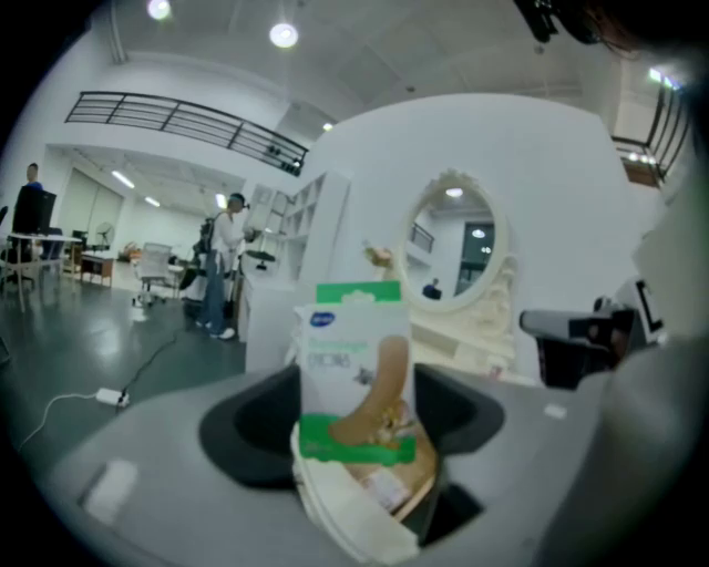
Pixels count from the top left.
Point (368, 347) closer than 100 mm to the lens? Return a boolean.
True

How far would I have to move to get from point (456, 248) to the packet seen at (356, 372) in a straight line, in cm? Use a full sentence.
Point (456, 248) and the packet seen at (356, 372) sit about 79.6 cm from each other.

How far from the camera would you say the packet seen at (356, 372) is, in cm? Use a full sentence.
Measured from the camera, the packet seen at (356, 372) is 7.7 cm away.

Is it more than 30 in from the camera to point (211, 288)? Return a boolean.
True

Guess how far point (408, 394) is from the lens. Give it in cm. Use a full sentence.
In this image, the depth of point (408, 394) is roughly 7.5 cm.

